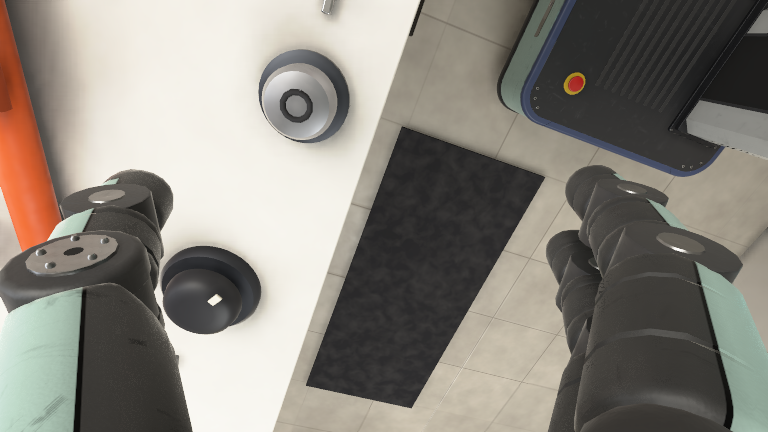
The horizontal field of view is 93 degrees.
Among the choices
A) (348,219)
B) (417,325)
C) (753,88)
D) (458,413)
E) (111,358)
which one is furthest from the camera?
(458,413)

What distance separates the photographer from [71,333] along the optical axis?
0.209 ft

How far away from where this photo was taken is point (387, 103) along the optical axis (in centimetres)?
108.4

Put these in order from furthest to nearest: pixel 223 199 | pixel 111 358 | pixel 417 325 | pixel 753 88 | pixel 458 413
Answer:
pixel 458 413 > pixel 417 325 > pixel 753 88 > pixel 223 199 > pixel 111 358

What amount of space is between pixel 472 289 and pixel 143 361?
54.81 inches

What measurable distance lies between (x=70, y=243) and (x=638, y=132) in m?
1.067

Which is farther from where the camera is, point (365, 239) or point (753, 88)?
point (365, 239)

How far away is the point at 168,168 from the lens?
35.6cm

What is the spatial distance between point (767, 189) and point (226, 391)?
1725mm

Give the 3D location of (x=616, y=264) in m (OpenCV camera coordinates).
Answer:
(0.055, 0.012, 0.087)

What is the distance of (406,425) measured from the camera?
1761 mm

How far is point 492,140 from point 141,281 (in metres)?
1.154

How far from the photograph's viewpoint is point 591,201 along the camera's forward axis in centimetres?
12.8

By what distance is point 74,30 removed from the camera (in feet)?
0.990

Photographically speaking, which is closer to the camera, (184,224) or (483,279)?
(184,224)

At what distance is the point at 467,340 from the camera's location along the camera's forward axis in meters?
1.520

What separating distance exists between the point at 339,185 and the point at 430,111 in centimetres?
80.4

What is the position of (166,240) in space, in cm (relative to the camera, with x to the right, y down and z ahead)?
(-23.5, 2.6, 39.2)

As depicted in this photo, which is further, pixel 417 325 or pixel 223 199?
pixel 417 325

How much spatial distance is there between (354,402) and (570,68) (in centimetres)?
157.3

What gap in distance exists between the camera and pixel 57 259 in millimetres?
80

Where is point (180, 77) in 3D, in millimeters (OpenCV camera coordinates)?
(-179, -122, 320)

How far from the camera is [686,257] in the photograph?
8.0cm
